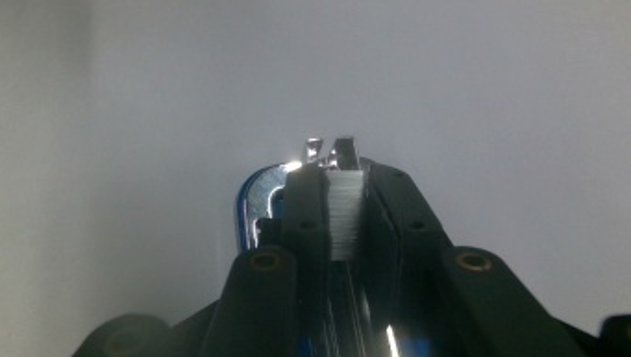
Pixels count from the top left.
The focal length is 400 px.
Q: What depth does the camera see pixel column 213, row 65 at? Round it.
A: About 17 cm from the camera.
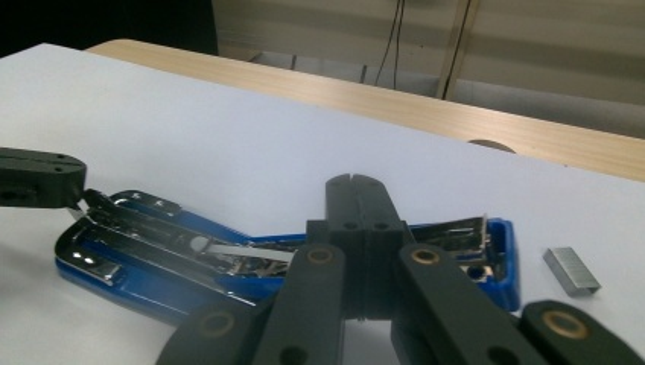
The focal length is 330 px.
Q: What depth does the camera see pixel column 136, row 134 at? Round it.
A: About 27 cm from the camera.
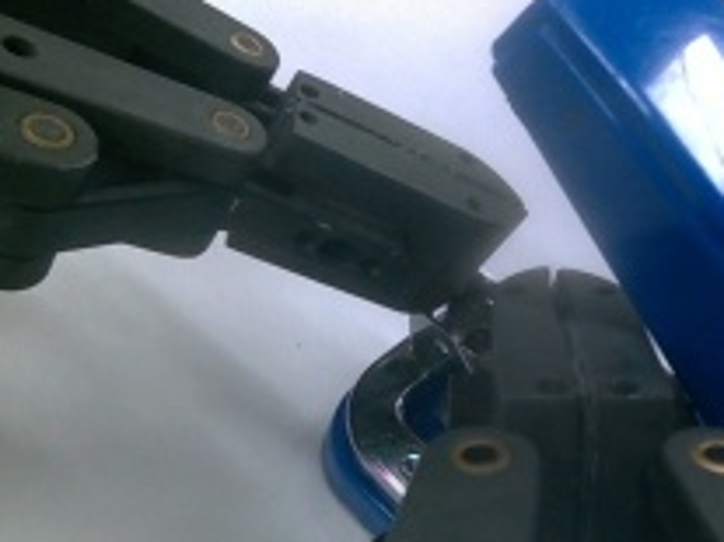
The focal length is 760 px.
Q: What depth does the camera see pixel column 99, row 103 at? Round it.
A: About 9 cm from the camera.
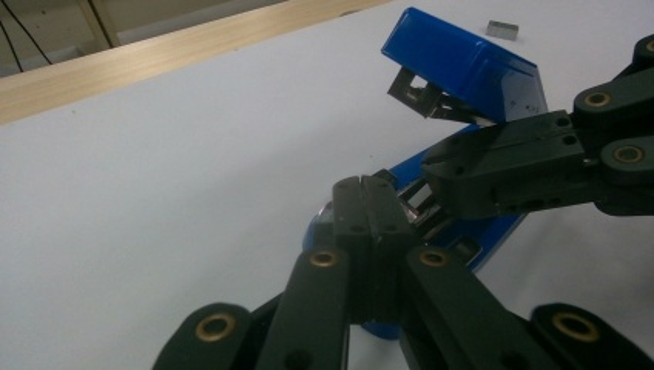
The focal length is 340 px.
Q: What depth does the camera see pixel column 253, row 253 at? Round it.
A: About 14 cm from the camera.
